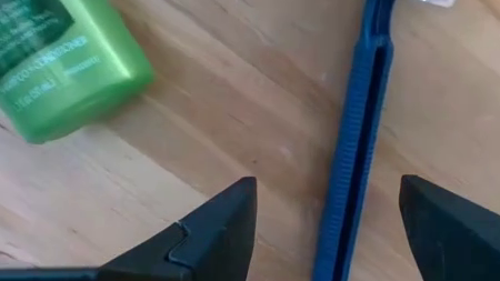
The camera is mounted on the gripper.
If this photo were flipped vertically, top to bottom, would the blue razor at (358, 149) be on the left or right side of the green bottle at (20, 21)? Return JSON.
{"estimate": "right"}
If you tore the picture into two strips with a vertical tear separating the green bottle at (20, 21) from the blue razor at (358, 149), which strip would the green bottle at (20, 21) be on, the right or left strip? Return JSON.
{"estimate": "left"}
